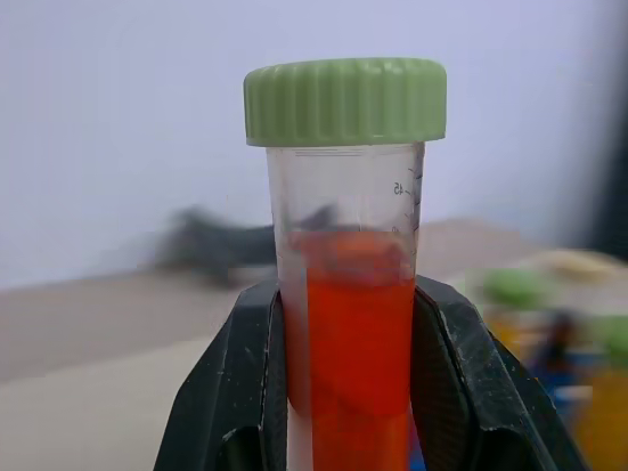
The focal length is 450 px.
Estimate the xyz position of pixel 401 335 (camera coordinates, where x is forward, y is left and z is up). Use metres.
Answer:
(0.078, -0.015, -0.017)

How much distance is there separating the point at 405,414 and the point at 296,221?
0.042 metres

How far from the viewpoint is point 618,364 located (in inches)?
8.07

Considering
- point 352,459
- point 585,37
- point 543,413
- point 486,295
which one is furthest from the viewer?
point 585,37

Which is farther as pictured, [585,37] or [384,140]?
[585,37]

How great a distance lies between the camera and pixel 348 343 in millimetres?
75

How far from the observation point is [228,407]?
5.9 centimetres

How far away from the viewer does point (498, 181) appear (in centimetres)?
83.2

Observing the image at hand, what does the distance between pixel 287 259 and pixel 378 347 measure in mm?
21

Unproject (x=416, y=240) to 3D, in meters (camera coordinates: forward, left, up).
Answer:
(0.080, -0.018, -0.001)

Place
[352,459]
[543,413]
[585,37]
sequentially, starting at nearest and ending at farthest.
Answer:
[543,413] → [352,459] → [585,37]

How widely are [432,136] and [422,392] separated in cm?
4.3

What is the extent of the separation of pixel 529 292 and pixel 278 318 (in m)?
0.200

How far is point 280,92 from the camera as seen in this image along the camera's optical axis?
2.63 inches

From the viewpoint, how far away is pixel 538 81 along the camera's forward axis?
31.91 inches

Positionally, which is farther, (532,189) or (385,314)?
(532,189)

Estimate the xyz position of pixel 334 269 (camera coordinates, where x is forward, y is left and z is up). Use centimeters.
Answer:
(7.3, -0.3, -0.6)

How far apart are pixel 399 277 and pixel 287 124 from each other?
30 mm

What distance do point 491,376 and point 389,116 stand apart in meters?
0.039

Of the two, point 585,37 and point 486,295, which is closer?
point 486,295

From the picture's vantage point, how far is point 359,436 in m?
0.081

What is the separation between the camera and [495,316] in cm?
25.5

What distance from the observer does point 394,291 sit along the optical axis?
0.075m
